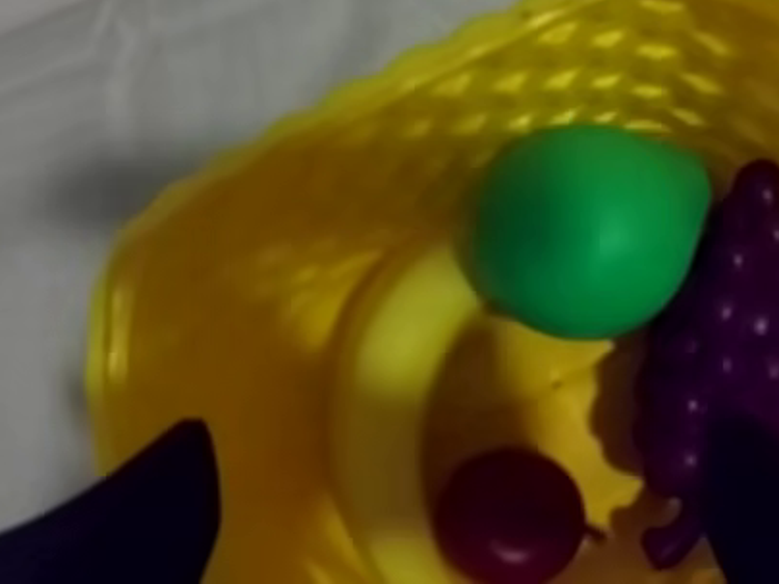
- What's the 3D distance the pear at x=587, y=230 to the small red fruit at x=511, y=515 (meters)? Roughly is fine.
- approx. 0.10 m
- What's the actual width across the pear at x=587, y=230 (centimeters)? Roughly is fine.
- approx. 7 cm
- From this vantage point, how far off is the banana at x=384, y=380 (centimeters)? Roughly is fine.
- approx. 24 cm
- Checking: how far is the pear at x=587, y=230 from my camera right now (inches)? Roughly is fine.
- approx. 8 in
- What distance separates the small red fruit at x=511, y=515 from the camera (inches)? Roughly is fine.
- approx. 9 in
